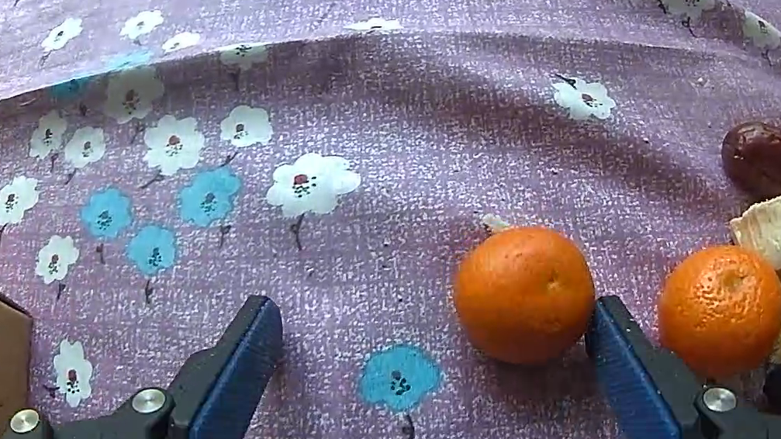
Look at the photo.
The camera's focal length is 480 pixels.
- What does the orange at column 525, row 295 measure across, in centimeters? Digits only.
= 3.4
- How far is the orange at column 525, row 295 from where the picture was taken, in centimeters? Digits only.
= 10.4
